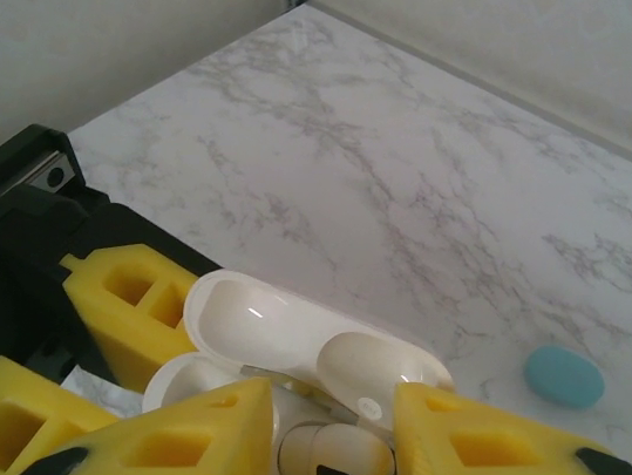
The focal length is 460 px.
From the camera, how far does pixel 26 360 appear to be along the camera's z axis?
13.4 centimetres

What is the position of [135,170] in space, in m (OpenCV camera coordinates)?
(-0.226, -0.084, 0.577)

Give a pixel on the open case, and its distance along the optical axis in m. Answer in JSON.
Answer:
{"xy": [306, 345], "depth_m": 0.100}

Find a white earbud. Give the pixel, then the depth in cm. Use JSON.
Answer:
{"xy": [333, 468], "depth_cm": 8.9}

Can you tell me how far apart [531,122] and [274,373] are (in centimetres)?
59.3

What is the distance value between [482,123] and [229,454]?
1.973 feet

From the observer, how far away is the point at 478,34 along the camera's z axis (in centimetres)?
62.0

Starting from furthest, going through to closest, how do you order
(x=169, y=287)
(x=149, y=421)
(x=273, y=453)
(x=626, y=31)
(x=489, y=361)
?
(x=626, y=31), (x=489, y=361), (x=169, y=287), (x=273, y=453), (x=149, y=421)

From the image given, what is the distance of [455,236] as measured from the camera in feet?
1.61

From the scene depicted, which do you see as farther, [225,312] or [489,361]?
[489,361]

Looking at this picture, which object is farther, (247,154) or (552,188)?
(247,154)

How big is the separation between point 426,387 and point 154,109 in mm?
646

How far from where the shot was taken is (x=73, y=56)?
2.069 ft

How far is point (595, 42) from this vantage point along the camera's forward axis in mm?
513

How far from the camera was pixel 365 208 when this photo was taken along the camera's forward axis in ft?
1.71

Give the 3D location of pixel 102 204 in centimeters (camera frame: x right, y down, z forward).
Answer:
(-5.7, -0.9, 12.4)

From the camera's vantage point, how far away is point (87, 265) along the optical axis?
0.11m

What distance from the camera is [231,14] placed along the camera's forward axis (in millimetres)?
777

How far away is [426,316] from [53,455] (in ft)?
1.33
